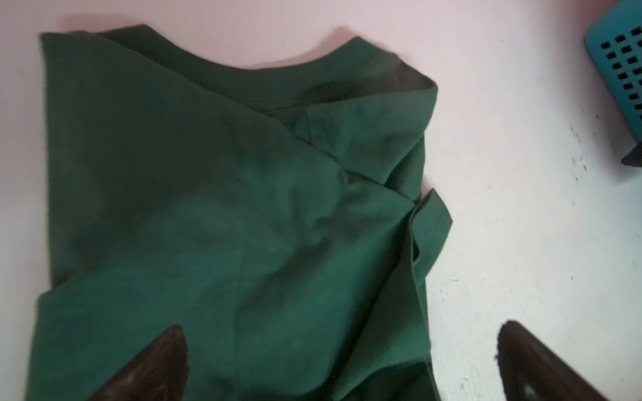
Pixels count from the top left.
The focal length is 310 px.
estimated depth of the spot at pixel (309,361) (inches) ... 7.9
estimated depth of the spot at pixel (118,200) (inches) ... 6.7
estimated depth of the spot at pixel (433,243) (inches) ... 8.7
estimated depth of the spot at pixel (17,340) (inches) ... 6.7
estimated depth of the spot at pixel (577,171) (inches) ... 10.7
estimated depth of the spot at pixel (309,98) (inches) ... 8.2
